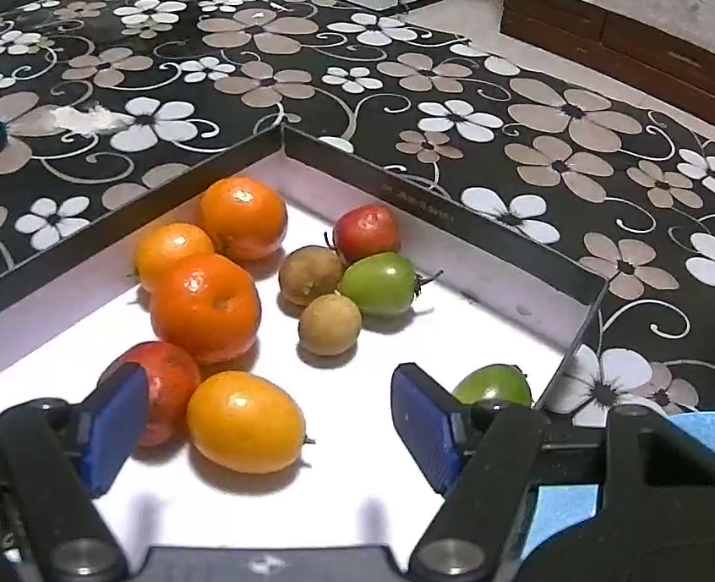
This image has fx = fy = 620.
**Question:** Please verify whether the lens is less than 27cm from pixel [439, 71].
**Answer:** Nope

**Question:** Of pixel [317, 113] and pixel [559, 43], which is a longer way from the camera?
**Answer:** Pixel [559, 43]

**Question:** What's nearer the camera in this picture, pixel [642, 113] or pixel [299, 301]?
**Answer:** Pixel [299, 301]

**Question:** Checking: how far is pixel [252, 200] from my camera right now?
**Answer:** 26.0cm

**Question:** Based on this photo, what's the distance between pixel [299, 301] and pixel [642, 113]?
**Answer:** 34.4cm

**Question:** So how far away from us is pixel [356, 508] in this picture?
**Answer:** 20.3cm

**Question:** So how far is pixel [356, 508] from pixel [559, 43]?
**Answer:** 177.6cm

